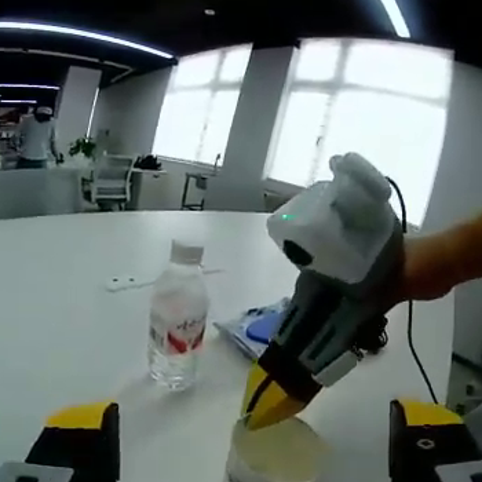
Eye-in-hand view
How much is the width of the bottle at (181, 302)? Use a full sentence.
A gripper closing on the bottle at (181, 302) needs an opening of about 5.8 cm.
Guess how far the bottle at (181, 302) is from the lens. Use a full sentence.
Relative to the camera, the bottle at (181, 302) sits at a depth of 27.1 cm.
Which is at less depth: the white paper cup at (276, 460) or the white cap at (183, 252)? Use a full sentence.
For the white paper cup at (276, 460) versus the white cap at (183, 252), closer to the camera is the white paper cup.
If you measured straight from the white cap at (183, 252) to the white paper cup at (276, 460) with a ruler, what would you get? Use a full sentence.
As the crow flies, the white cap at (183, 252) to the white paper cup at (276, 460) is 19.2 cm.
